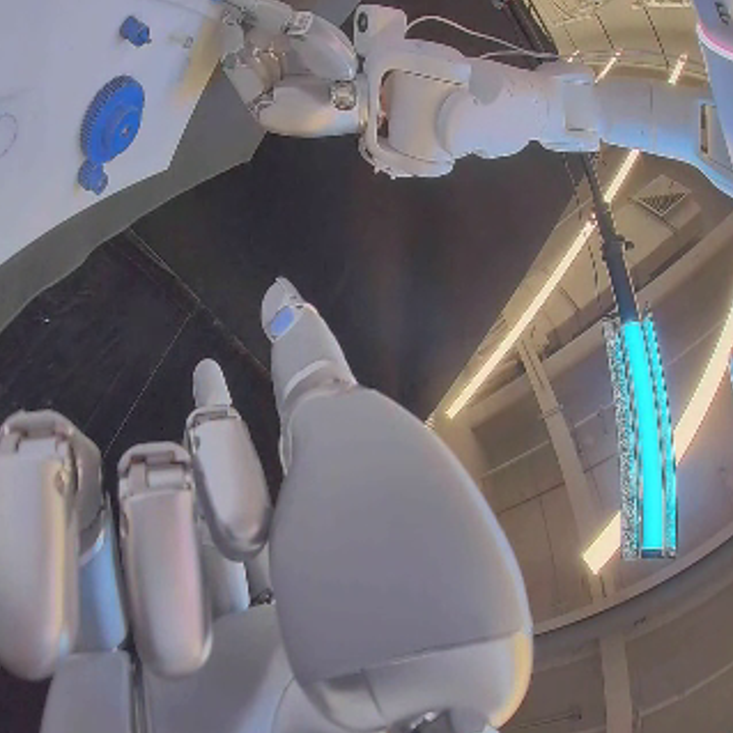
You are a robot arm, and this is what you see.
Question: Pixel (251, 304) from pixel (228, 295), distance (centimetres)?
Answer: 8.5 cm

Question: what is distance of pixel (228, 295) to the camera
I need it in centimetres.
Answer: 99.3 cm

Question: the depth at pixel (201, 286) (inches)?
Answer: 37.5 in

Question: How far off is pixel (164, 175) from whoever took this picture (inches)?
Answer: 12.9 in

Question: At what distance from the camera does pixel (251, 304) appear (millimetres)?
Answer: 1022 mm

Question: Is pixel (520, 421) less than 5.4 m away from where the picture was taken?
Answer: yes

